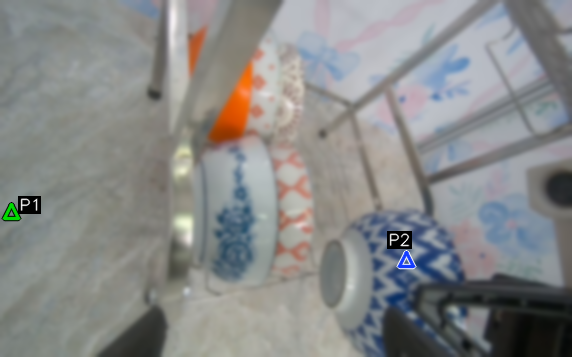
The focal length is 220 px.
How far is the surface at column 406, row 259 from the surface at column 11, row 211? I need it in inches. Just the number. 12.0
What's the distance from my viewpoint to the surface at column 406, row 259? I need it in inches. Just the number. 5.6
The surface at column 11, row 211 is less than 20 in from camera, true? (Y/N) Y
